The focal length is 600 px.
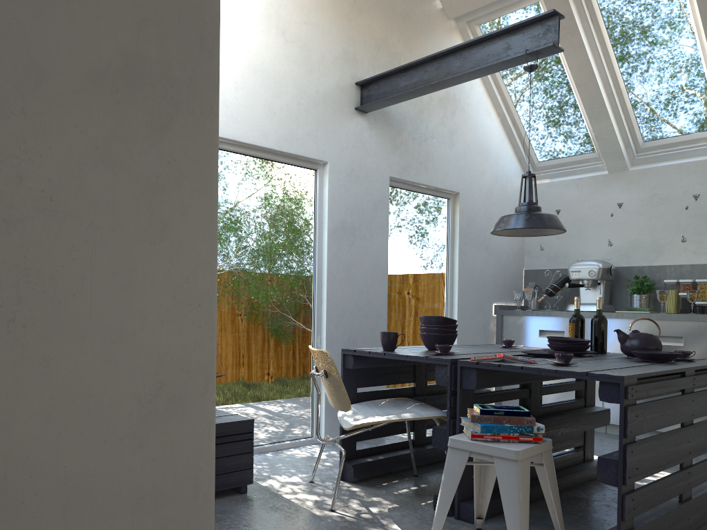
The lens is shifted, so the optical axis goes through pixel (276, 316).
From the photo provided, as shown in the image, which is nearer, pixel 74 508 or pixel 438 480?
pixel 74 508

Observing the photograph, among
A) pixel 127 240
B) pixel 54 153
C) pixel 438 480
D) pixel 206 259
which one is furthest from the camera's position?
pixel 438 480

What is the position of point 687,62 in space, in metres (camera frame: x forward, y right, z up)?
(4.77, 3.25, 2.01)

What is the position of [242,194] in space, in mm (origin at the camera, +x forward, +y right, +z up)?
(4152, -240, 836)

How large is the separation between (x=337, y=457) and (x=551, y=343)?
5.22ft

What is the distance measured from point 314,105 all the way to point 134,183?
3117 millimetres

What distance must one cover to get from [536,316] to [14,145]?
17.2 ft

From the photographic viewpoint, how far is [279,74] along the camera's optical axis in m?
4.22

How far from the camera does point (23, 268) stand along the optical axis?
1.45 m

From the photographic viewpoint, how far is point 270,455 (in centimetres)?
420

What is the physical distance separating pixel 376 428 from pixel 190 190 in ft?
8.20

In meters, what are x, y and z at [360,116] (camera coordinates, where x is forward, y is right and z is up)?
(4.73, 0.66, 1.57)

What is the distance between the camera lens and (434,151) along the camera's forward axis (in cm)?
533

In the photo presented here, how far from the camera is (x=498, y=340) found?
594 cm

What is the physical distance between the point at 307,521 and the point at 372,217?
270 centimetres

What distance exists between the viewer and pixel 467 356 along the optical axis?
128 inches

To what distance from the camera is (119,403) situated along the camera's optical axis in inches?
63.4

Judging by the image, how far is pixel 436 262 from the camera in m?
5.50

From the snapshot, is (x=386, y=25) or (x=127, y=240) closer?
(x=127, y=240)

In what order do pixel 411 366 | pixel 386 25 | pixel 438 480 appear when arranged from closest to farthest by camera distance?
pixel 438 480
pixel 411 366
pixel 386 25

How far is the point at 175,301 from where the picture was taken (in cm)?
171

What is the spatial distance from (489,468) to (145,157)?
2093 mm

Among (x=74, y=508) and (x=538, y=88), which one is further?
(x=538, y=88)
